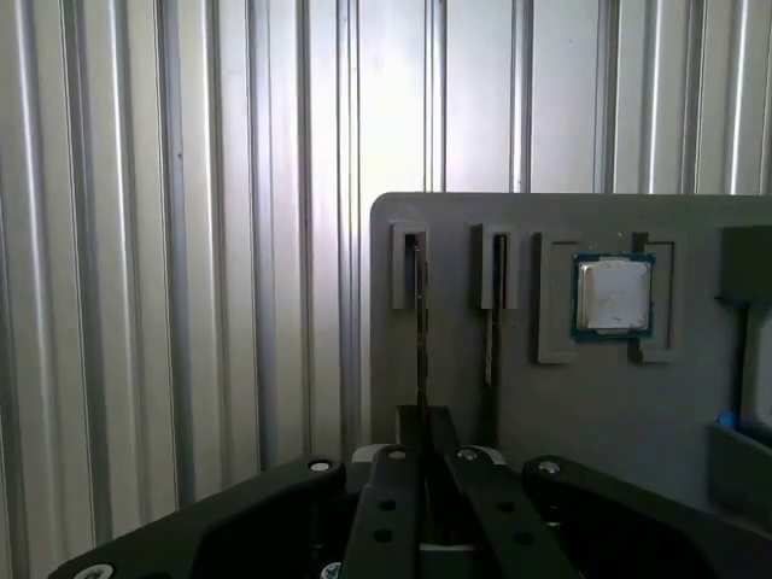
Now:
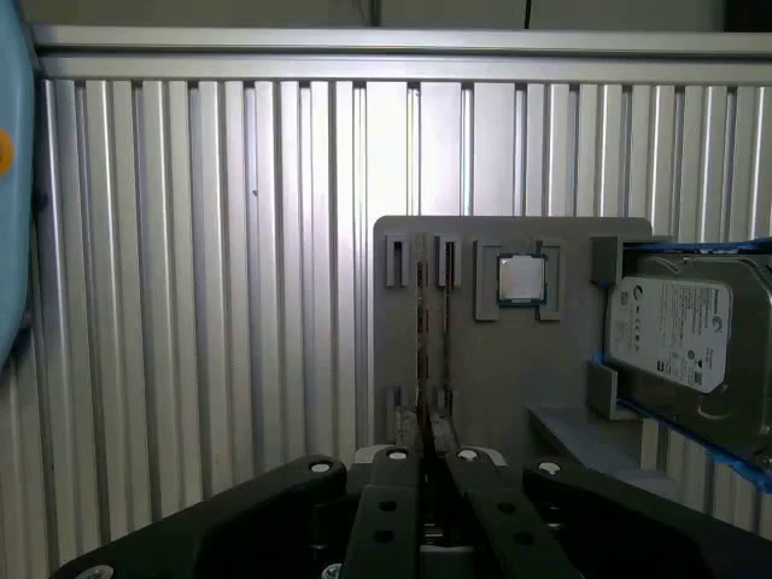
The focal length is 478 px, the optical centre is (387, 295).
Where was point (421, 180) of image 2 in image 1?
[448, 135]
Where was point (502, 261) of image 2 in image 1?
[582, 266]
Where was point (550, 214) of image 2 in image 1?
[653, 187]
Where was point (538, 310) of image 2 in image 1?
[638, 346]
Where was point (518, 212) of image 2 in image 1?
[600, 185]
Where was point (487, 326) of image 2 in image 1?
[556, 371]
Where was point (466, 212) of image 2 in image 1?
[519, 188]
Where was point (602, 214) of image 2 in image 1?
[736, 190]
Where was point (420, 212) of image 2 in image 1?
[445, 185]
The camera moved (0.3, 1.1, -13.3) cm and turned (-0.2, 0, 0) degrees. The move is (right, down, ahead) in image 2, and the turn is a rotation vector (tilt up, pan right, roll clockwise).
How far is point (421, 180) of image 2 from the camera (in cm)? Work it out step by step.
Same point in image 1: (448, 135)
Lens distortion: small
Corrected for the turn = (448, 135) rotated by (0.2, 0, 0) degrees = (448, 133)
Parallax in y = 133 − 180 = -47 px
Pixels from centre = 133 − 295 = -162 px
Depth = (focal length × move down − pixels from centre × move ahead) ÷ parallax = (478 × 1.1 − (-162) × (-13.3)) ÷ (-47) = (525.8 − 2154.6) ÷ (-47) = -1628.8 ÷ (-47) = 34.7 cm
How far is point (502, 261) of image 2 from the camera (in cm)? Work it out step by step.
Same point in image 1: (582, 266)
Lens distortion: small
Corrected for the turn = (582, 266) rotated by (0.2, 0, 0) degrees = (582, 264)
Parallax in x = 582 − 502 = 80 px
Pixels from centre = 582 − 387 = 195 px
Depth = (focal length × move right − pixels from centre × move ahead) ÷ parallax = (478 × 0.3 − 195 × (-13.3)) ÷ 80 = (143.4 − (-2593.5)) ÷ 80 = 2736.9 ÷ 80 = 34.2 cm
